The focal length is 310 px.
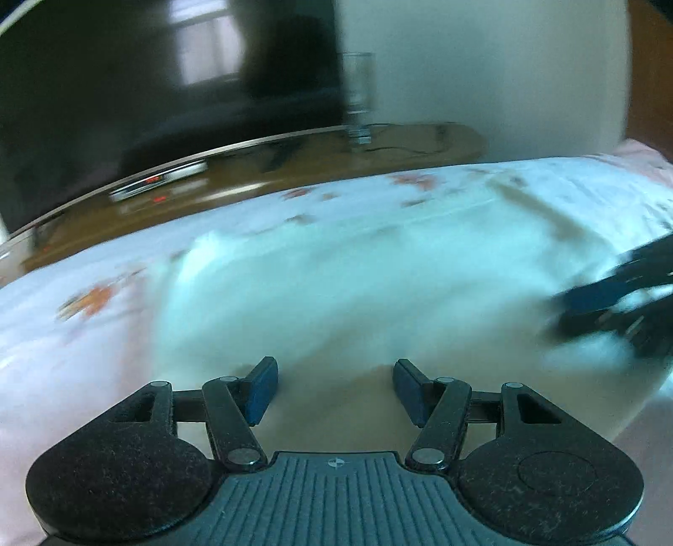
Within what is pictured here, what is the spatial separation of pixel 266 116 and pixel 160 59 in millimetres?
331

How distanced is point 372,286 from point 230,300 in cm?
10.8

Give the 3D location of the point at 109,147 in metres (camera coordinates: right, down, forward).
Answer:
(-0.611, -0.387, 0.618)

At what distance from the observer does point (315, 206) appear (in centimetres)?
34.6

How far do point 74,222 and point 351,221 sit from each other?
0.963 m

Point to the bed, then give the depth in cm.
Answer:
(84, 357), 19.1 cm

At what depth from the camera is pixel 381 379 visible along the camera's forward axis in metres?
0.172

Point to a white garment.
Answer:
(336, 286)

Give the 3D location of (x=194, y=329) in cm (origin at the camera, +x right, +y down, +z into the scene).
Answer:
(-10.2, 2.9, 21.1)

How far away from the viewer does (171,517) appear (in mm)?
39

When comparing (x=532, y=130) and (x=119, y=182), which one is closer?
(x=119, y=182)

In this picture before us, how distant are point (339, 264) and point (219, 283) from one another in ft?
0.332

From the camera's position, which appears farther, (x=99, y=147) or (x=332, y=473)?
(x=99, y=147)

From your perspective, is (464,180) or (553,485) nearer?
(553,485)

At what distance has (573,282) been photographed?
0.216 meters

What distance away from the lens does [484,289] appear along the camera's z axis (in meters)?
0.221

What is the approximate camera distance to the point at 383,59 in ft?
2.788

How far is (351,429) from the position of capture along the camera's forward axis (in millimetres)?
150

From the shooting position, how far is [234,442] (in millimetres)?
67
